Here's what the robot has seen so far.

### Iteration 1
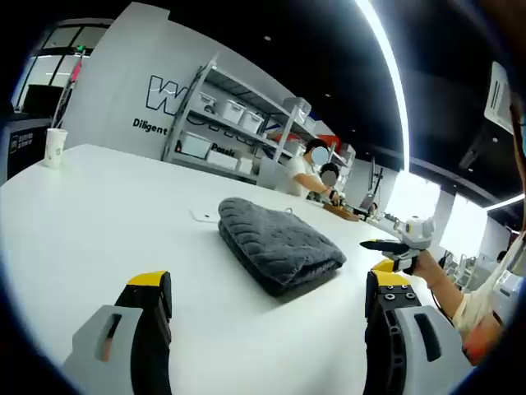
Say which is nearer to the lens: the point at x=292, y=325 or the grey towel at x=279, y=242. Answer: The point at x=292, y=325.
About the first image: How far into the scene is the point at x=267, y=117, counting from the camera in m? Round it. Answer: 3.0 m.
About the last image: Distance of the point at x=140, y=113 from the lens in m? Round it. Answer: 1.7 m.

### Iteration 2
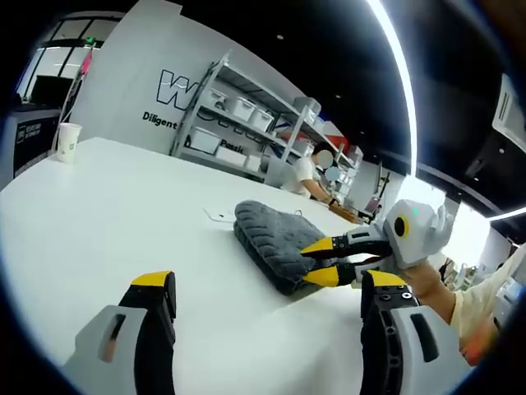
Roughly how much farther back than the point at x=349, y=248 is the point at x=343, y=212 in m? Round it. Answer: 1.1 m.
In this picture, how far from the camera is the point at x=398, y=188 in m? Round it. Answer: 4.7 m.
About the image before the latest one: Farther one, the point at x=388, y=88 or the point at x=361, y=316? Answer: The point at x=388, y=88.
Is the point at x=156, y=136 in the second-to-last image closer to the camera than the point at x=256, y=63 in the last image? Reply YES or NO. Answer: YES.

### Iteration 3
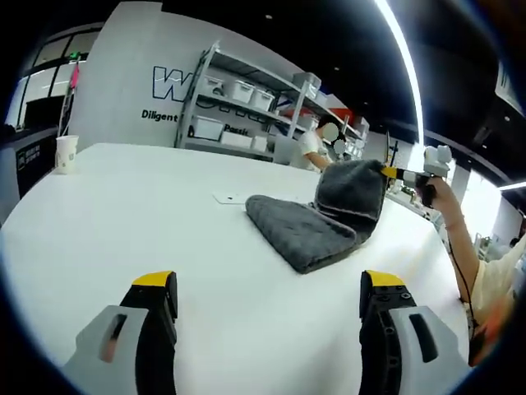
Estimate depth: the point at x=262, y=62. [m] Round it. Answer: 2.3 m.
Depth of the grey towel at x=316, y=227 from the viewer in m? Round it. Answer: 0.3 m.
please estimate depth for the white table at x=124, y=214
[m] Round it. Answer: 0.2 m.
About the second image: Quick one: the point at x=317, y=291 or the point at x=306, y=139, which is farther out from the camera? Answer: The point at x=306, y=139.

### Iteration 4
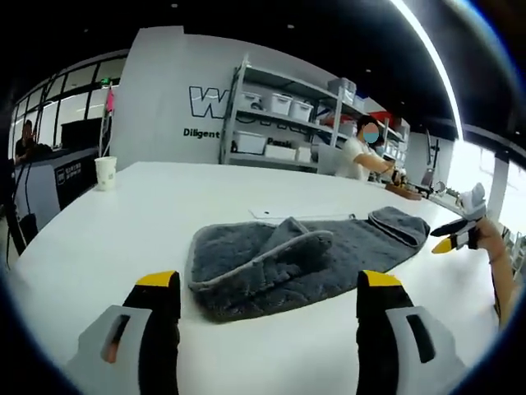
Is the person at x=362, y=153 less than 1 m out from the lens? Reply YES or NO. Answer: NO.

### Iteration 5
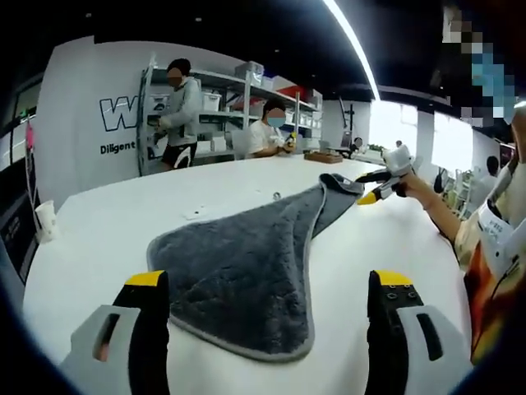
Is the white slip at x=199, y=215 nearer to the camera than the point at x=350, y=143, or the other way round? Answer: The white slip at x=199, y=215.
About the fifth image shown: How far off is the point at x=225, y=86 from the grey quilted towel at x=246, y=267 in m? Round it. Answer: 3.1 m.
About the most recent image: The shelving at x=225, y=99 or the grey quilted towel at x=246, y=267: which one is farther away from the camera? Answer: The shelving.
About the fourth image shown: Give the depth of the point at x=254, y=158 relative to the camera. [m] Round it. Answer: 2.2 m.
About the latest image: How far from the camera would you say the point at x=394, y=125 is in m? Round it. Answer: 4.2 m.
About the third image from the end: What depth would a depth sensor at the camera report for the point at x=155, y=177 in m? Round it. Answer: 0.4 m.
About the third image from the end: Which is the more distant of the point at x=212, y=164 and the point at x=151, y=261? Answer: The point at x=212, y=164.
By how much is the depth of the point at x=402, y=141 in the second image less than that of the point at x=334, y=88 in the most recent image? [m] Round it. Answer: 1.5 m.
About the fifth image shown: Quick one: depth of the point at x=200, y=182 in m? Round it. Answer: 0.6 m.
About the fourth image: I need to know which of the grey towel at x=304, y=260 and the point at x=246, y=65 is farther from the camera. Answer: The point at x=246, y=65.
